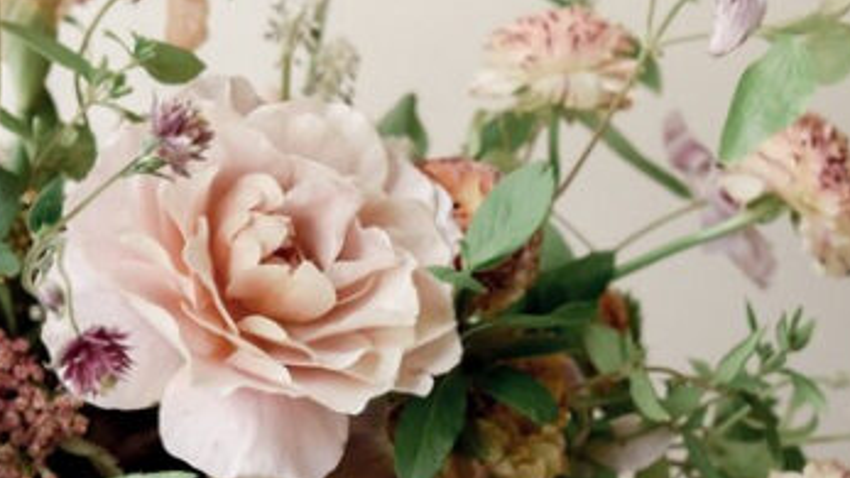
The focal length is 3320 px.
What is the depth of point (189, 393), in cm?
96.1
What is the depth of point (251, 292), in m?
0.97
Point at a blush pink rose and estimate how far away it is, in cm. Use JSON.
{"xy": [263, 285], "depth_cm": 96.6}
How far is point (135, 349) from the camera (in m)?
0.97
